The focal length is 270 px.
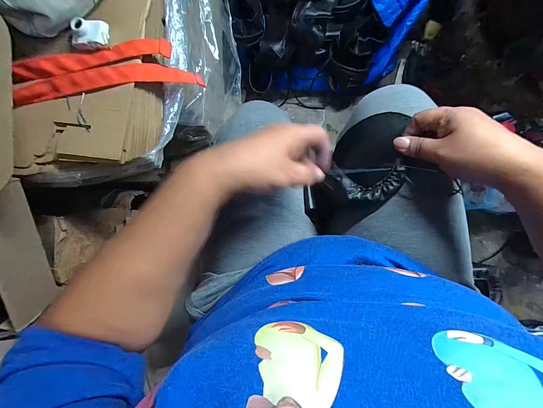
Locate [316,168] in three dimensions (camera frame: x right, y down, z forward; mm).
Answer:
(47, -38, 282)

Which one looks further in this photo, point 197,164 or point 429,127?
point 429,127

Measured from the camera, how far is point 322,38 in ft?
1.945

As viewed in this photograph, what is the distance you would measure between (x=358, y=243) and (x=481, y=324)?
0.145 metres

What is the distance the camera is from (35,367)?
18.4cm

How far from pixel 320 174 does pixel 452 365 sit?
19.2 cm

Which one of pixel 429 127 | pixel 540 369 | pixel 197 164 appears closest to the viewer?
pixel 540 369

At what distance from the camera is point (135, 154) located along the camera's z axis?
0.350 meters

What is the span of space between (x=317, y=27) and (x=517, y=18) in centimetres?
37.3

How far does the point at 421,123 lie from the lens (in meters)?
0.295

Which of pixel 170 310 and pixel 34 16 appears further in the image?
pixel 34 16

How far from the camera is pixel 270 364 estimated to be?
14.4cm

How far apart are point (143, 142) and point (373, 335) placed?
0.341m

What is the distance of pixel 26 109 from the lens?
0.308m

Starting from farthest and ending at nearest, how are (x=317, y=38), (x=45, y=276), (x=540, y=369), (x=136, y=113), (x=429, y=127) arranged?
(x=317, y=38) → (x=45, y=276) → (x=136, y=113) → (x=429, y=127) → (x=540, y=369)

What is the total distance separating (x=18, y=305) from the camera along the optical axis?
37.3 centimetres

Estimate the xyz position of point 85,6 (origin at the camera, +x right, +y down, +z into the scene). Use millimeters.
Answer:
(-227, -240, 328)

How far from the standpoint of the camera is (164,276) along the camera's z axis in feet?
0.800

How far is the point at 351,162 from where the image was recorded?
0.384 metres

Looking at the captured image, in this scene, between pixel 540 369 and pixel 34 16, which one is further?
pixel 34 16

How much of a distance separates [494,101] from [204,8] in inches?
21.16

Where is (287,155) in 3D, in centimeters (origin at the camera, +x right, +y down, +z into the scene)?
(1.5, -4.5, 24.9)

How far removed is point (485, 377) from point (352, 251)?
6.40 inches
